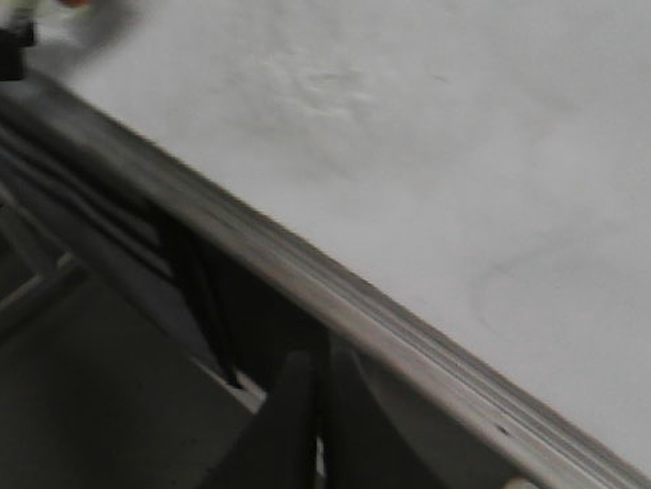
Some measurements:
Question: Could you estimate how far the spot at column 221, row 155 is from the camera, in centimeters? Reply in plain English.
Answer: In camera coordinates, the spot at column 221, row 155 has a depth of 24.7 cm.

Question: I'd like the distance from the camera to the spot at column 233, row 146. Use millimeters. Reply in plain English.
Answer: From the lens, the spot at column 233, row 146 is about 244 mm away.

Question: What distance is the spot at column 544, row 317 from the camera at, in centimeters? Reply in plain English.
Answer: The spot at column 544, row 317 appears at a camera distance of 18.6 cm.

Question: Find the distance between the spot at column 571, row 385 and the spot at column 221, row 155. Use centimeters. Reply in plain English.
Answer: From the spot at column 571, row 385 to the spot at column 221, row 155 it is 14.4 cm.

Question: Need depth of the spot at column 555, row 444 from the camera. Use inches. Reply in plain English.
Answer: The spot at column 555, row 444 appears at a camera distance of 7.2 in.

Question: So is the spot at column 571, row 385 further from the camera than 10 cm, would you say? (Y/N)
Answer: Y.

